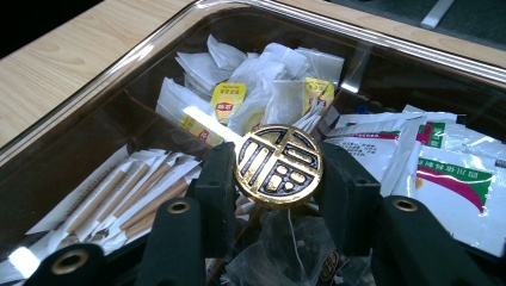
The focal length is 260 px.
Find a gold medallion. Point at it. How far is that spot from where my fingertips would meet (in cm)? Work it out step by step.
Where the fingertips would meet: at (273, 158), depth ≈ 11.2 cm
Gold medallion: at (278, 153), depth ≈ 9.2 cm
Ahead = object depth - fingertip depth = 9.2 - 11.2 = -2.0 cm
Right of the fingertips ≈ 0.0 cm
Down from the fingertips ≈ -0.3 cm
Distance = √(ahead² + right² + down²) = √((-2.0)² + 0.0² + (-0.3)²) = 2.0 cm
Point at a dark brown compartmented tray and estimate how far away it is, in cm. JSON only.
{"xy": [51, 157], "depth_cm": 15.3}
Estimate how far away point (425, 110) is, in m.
0.189
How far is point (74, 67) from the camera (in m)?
0.285
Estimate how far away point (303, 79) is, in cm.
19.9
